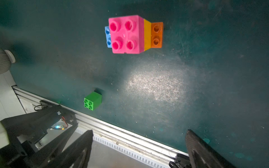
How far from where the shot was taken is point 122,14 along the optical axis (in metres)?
0.198

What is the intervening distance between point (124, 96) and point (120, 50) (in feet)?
0.617

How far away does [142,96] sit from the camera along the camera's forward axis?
0.833 ft

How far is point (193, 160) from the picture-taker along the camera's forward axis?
8.8cm

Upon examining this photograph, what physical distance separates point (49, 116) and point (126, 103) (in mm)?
324

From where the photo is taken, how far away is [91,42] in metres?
0.246

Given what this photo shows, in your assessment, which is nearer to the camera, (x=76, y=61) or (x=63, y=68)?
(x=76, y=61)

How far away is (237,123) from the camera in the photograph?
0.199 m

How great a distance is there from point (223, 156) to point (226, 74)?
204 millimetres

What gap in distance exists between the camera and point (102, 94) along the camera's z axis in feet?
0.990

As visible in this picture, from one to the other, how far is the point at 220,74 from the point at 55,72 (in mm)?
480

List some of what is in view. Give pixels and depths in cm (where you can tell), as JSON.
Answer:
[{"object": "blue brick", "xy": [108, 37]}, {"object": "yellow brick", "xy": [147, 34], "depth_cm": 11.9}, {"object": "joined bricks", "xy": [131, 34], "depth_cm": 9.3}, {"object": "orange brick", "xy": [157, 34], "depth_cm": 13.8}]

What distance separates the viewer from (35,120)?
0.323 meters

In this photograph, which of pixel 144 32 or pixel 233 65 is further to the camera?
pixel 233 65

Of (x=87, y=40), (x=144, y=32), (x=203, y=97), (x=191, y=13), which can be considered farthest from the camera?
(x=87, y=40)

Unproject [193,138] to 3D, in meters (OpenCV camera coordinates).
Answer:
(0.050, 0.045, 0.082)

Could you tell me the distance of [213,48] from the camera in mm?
167

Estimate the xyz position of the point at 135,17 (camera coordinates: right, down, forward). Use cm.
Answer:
(0.0, -5.6, 8.7)
